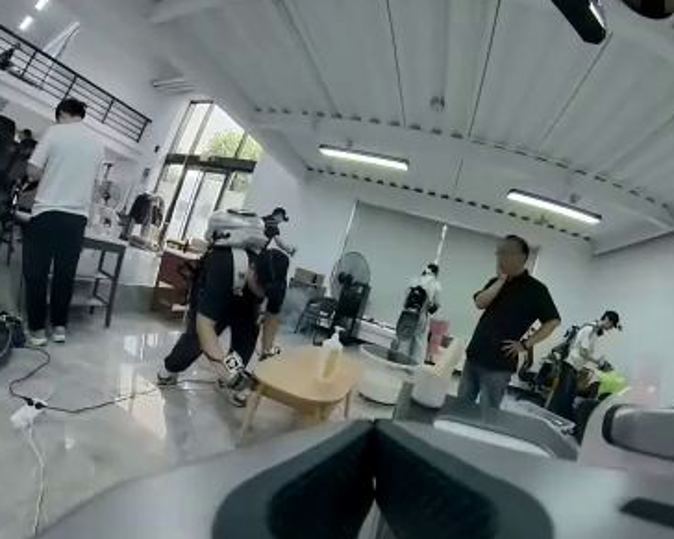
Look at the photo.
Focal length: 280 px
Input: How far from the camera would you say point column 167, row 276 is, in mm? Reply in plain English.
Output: The range from the camera to point column 167, row 276 is 2971 millimetres.
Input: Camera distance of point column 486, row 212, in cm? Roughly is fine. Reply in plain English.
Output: The estimated depth of point column 486, row 212 from the camera is 411 centimetres.
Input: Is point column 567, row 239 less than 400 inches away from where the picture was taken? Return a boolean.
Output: true
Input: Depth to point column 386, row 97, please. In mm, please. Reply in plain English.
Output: The distance from the camera to point column 386, row 97 is 2490 millimetres.
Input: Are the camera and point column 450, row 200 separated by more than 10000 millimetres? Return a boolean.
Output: false
